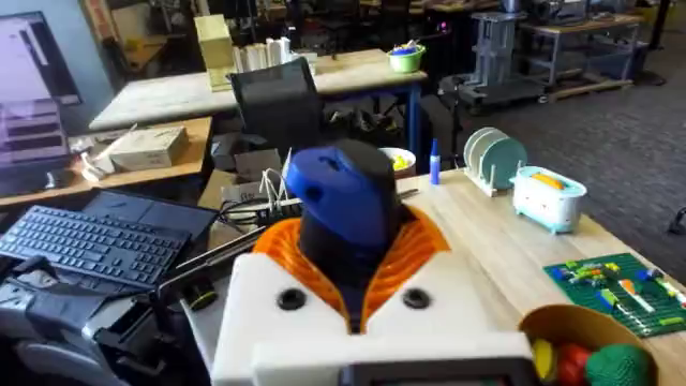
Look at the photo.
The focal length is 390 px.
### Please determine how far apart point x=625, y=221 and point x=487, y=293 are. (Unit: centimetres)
223.8 cm

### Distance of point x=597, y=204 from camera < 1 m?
no

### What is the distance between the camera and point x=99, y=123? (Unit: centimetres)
214.3 cm

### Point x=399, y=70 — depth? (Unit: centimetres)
257.1 cm

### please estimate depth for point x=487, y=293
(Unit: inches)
25.8 in

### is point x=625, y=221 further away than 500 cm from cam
no

